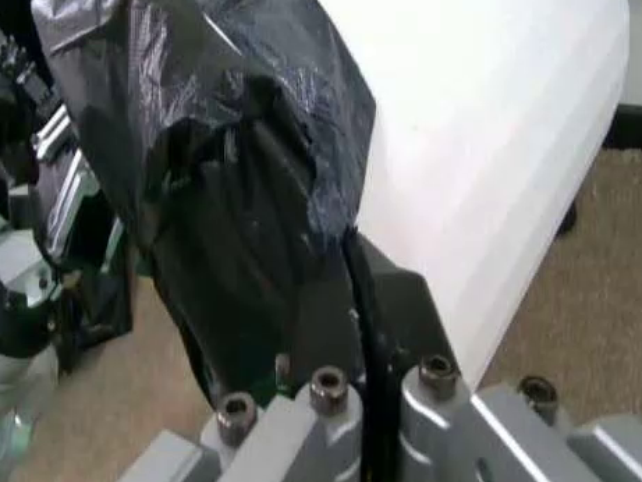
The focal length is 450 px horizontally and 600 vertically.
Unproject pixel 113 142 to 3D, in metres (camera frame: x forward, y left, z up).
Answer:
(0.154, 0.072, 0.025)

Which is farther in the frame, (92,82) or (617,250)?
(617,250)

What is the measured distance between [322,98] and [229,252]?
0.04 meters

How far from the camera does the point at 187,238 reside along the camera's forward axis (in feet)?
0.48

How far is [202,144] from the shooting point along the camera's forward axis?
0.430 feet

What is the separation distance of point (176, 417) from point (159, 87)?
1.905 ft

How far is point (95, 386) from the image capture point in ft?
2.37

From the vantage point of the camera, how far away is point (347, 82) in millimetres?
144

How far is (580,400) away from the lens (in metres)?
0.47

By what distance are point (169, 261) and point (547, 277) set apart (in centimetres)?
49.7

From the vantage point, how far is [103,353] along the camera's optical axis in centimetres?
74.7

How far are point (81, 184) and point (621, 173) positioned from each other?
1.878 ft

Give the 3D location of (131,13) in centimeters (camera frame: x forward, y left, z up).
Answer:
(14.5, 6.1, 5.5)

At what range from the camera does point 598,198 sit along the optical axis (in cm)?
54.8

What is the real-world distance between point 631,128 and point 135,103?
576 millimetres

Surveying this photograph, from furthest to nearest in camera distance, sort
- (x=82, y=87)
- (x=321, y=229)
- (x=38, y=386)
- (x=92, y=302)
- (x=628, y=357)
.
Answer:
(x=92, y=302) → (x=628, y=357) → (x=38, y=386) → (x=82, y=87) → (x=321, y=229)

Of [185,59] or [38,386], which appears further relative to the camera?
[38,386]

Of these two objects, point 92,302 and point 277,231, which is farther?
point 92,302

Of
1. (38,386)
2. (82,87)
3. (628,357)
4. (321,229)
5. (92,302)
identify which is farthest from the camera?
(92,302)

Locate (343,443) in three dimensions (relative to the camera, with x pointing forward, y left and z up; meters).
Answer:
(0.084, -0.004, -0.028)

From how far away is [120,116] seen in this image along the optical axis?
150 millimetres

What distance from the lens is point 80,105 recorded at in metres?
0.16

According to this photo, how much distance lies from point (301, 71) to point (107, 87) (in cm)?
6.8
